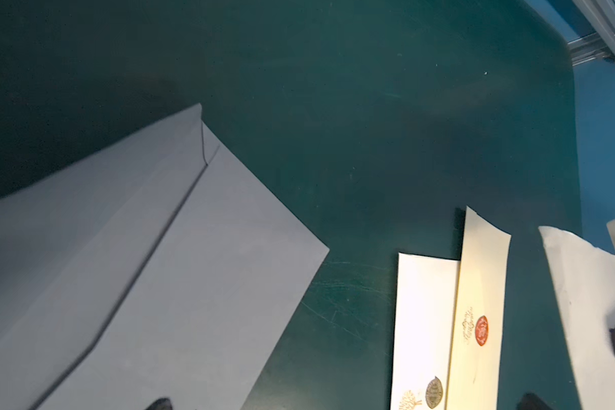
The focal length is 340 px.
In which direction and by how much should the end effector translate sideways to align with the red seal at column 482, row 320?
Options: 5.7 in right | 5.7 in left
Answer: 5.7 in right
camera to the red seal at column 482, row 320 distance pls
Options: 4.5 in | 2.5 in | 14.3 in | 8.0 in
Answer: 14.3 in
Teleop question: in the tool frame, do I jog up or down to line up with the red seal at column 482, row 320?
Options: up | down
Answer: down
